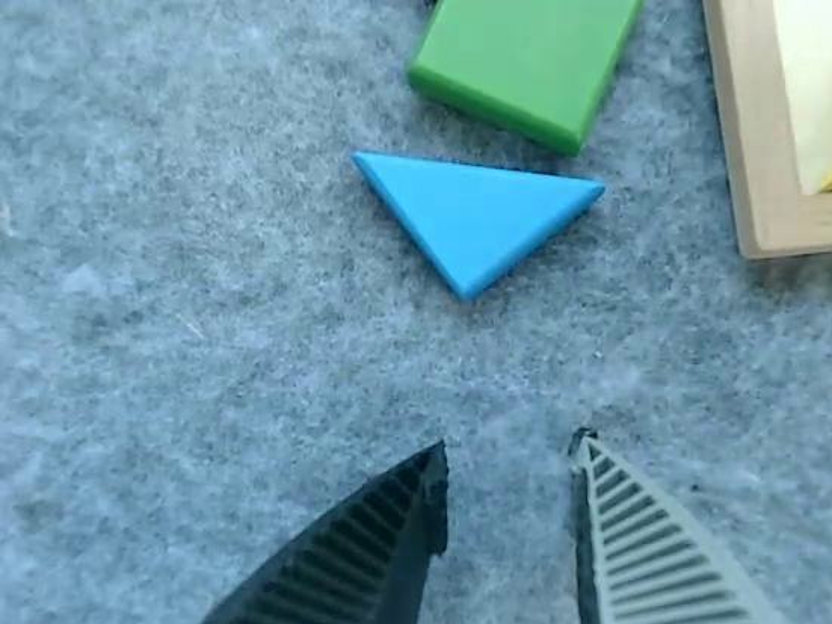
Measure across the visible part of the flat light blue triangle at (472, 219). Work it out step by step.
Real size ≈ 2.4 cm
Endpoints: (462, 298), (479, 166)
Size in the image = sqrt((479 - 462)^2 + (298 - 166)^2) = 133 px
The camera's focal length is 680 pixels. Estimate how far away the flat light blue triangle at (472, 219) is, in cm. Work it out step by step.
Depth = focal length * real size / size in the image = 680 * 2.4 / 133 = 12.3 cm
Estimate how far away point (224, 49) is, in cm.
13.1
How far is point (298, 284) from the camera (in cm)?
12.9
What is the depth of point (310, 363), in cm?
12.8
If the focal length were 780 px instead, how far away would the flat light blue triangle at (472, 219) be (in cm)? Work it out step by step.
Depth = focal length * real size / size in the image = 780 * 2.4 / 133 = 14.1 cm
